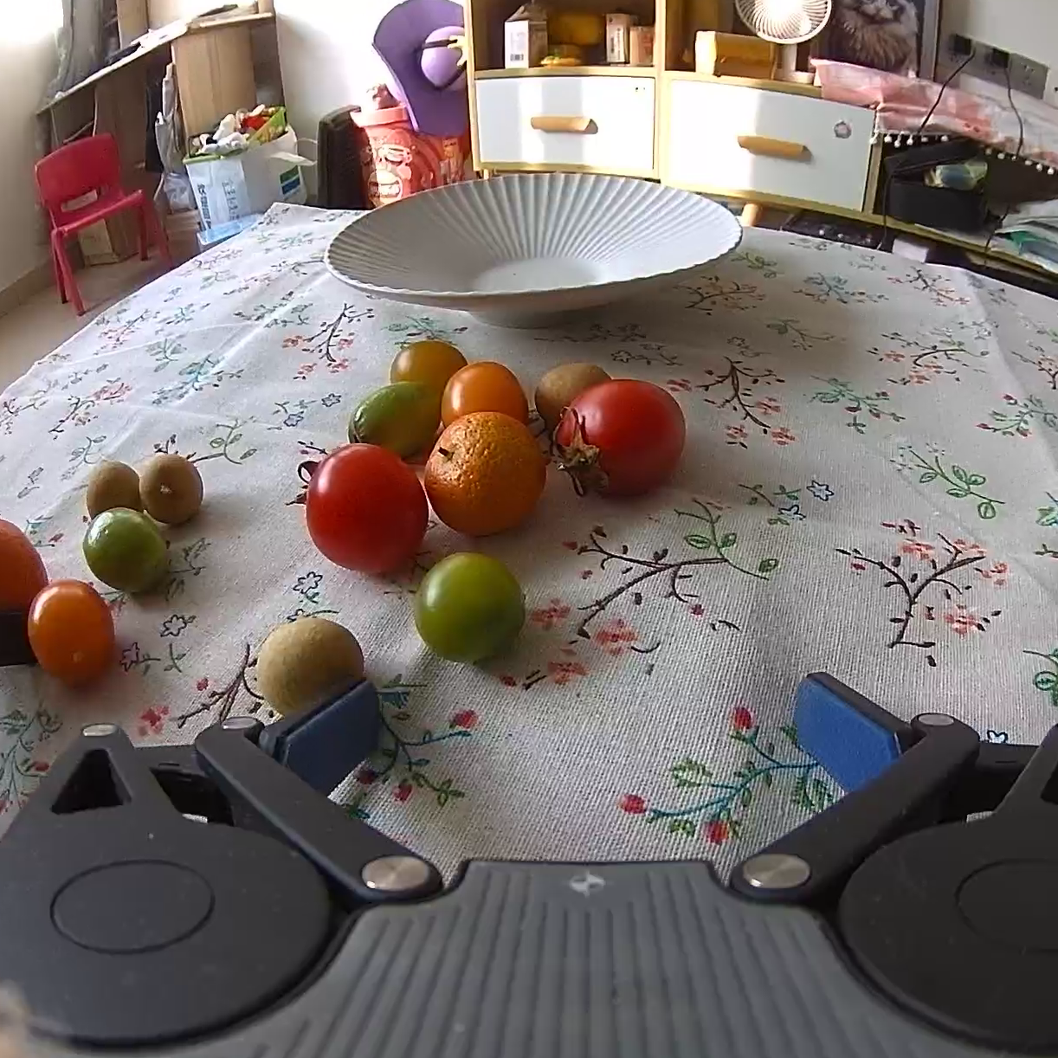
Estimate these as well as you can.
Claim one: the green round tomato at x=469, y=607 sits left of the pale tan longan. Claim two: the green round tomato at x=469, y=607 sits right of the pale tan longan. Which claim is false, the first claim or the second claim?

the first claim

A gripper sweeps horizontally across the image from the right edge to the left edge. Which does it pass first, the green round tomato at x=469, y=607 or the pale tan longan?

the green round tomato

